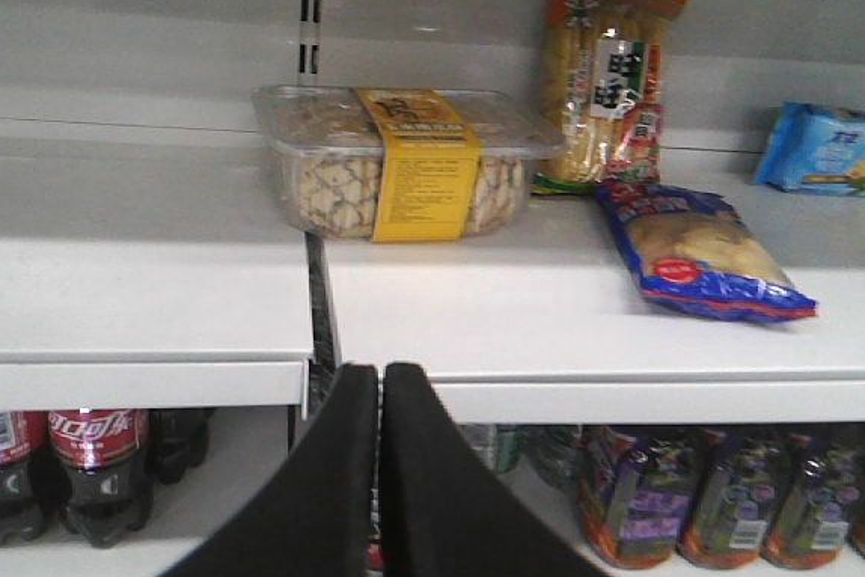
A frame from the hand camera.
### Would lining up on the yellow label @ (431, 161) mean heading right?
yep

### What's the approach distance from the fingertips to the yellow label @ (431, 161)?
433 mm

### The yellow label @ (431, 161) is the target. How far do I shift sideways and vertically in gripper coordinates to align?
42 mm to the right and 81 mm down

